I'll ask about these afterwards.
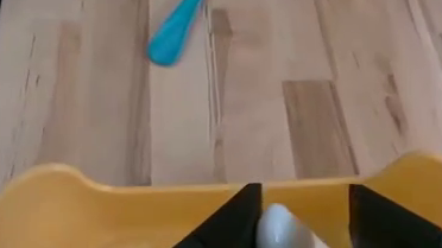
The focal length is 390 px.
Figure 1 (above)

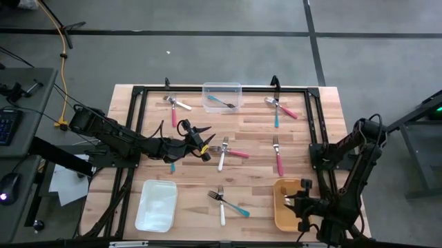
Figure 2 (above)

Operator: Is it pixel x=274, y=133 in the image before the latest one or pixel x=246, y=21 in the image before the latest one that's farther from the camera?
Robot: pixel x=246, y=21 in the image before the latest one
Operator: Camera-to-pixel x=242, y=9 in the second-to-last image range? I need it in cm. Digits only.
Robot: 29.4
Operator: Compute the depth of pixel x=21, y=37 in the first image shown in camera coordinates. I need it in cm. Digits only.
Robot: 27.1
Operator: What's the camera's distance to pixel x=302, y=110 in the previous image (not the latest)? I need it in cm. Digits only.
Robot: 26.0
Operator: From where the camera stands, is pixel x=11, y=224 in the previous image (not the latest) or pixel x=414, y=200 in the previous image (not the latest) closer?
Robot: pixel x=11, y=224 in the previous image (not the latest)
